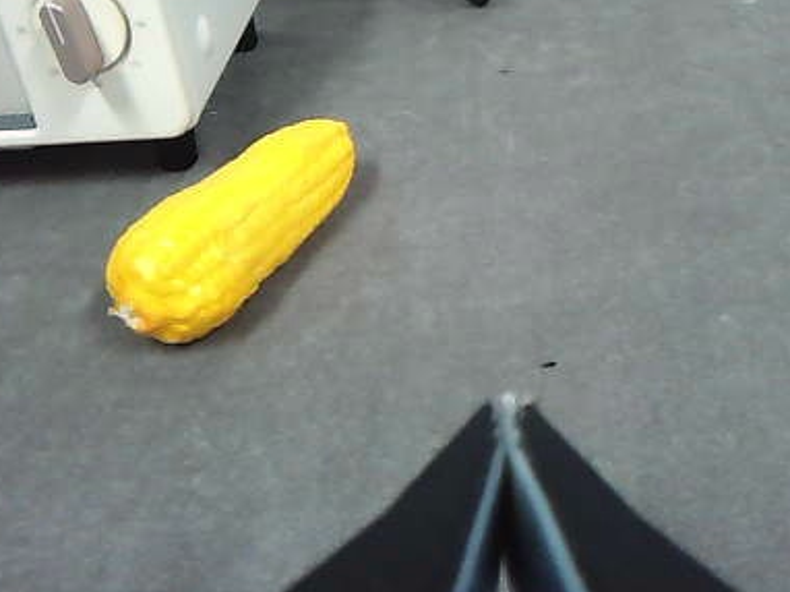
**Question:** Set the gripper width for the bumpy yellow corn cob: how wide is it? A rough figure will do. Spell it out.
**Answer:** forty-three millimetres

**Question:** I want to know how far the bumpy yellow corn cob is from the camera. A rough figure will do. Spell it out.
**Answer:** three hundred twenty-six millimetres

